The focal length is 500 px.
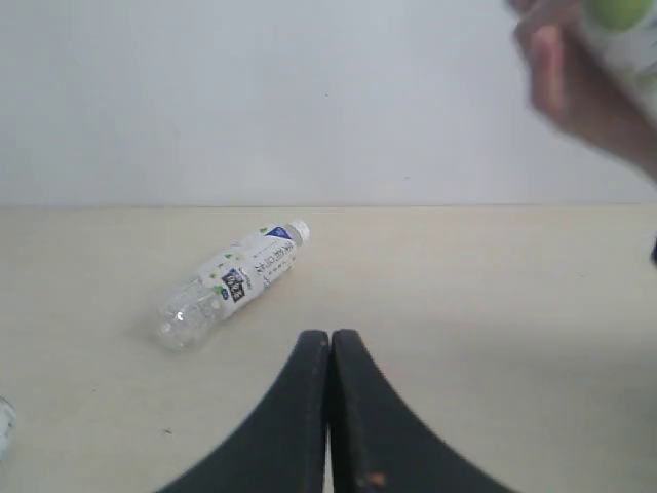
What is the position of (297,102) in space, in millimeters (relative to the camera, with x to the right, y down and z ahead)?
(-38, -161, 656)

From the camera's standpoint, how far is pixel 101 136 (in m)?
0.775

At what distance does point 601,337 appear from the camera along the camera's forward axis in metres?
0.463

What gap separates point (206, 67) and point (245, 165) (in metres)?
0.147

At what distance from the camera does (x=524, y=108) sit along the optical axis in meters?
0.589

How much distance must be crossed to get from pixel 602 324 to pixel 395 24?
1.231 ft

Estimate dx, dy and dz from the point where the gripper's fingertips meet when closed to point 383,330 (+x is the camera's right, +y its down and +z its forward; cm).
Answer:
(5.6, 7.1, 39.2)

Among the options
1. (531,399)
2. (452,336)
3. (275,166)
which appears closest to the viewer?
(531,399)

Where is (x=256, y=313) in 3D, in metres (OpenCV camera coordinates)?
(-0.079, 0.098, 0.565)

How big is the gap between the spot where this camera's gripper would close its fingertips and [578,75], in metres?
0.188

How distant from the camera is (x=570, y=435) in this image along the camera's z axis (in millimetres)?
389

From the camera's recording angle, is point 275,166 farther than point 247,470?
Yes

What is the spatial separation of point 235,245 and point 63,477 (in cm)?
26.6

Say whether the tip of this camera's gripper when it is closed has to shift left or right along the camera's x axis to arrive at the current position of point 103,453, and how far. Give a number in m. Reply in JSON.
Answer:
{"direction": "left", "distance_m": 0.196}

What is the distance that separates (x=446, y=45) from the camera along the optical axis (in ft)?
1.864

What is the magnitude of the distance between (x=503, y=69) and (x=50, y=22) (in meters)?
0.583

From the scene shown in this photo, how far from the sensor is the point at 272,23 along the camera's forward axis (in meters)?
0.603

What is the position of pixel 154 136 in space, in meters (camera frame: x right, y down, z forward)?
(-0.253, -0.133, 0.748)

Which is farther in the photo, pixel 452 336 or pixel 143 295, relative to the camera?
pixel 143 295

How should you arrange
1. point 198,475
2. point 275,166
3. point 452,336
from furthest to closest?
1. point 275,166
2. point 452,336
3. point 198,475

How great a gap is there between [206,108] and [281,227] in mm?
219

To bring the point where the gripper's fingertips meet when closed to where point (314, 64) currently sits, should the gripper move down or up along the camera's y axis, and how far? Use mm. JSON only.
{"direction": "up", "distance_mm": 232}

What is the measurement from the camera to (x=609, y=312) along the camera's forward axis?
0.486m

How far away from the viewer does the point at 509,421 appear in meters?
0.407

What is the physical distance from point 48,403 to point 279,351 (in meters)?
0.232

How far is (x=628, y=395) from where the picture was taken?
16.11 inches
